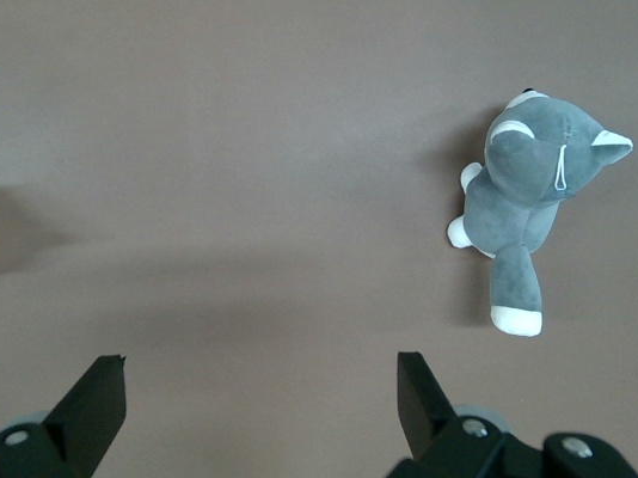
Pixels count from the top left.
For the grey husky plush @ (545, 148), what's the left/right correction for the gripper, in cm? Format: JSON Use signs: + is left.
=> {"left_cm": -26.8}
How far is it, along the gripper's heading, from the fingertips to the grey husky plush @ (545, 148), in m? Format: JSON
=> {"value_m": 0.305}
